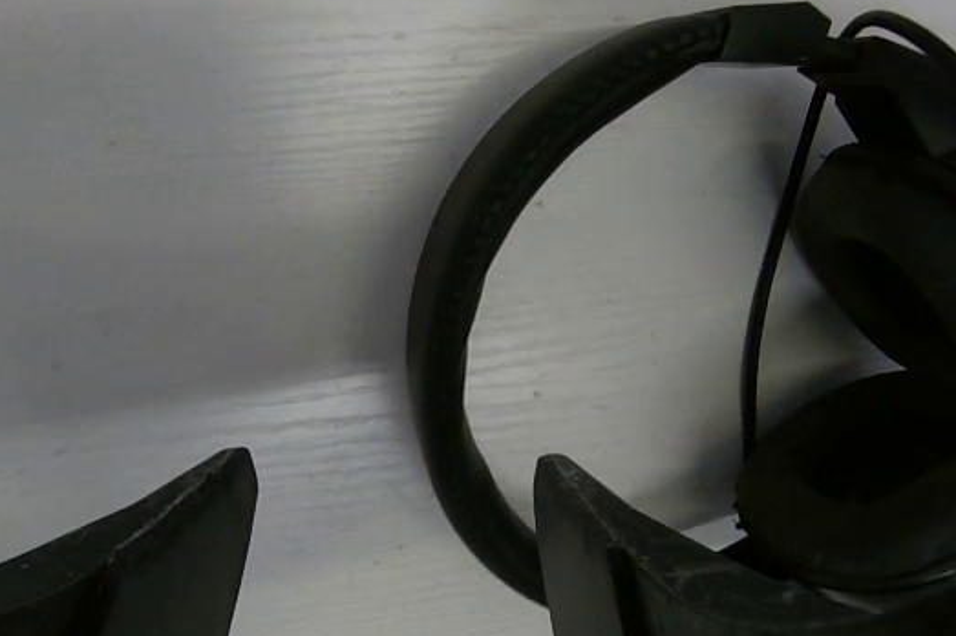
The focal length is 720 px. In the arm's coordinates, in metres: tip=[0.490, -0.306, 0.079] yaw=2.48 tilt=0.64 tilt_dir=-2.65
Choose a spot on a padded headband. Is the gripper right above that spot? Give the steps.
Padded headband: pixel (611, 77)
Going straight down, the gripper lands at: (345, 393)
Gap right in the picture ≈ 0.060 m
Gap up in the picture ≈ 0.079 m
Picture right, in the arm's axes = (cos(yaw), sin(yaw)) = (cos(2.48), sin(2.48)) = (-0.789, 0.614)
Picture up, in the arm's axes = (-sin(yaw), cos(yaw)) = (-0.614, -0.789)
Move = gap right * picture right + gap up * picture up = 0.060 * (-0.789, 0.614) + 0.079 * (-0.614, -0.789) = (-0.096, -0.025) m
New position = tip + move = (0.490, -0.306) + (-0.096, -0.025) = (0.394, -0.331) m
Distance to move = sqrt((-0.096)^2 + (-0.025)^2) = 0.099 m
Lined up (within 0.02 m)? 0.099 >= 0.02, so no
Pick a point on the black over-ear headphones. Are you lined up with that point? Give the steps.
Black over-ear headphones: pixel (883, 488)
Going straight down, the gripper lands at: (345, 393)
Gap right in the picture ≈ 0.137 m
Gap up in the picture ≈ -0.024 m
Picture right, in the arm's axes = (cos(yaw), sin(yaw)) = (cos(2.48), sin(2.48)) = (-0.789, 0.614)
Picture up, in the arm's axes = (-sin(yaw), cos(yaw)) = (-0.614, -0.789)
Move = gap right * picture right + gap up * picture up = 0.137 * (-0.789, 0.614) + (-0.024) * (-0.614, -0.789) = (-0.093, 0.103) m
New position = tip + move = (0.490, -0.306) + (-0.093, 0.103) = (0.397, -0.203) m
Distance to move = sqrt((-0.093)^2 + 0.103^2) = 0.139 m
Lined up (within 0.02 m)? 0.139 >= 0.02, so no
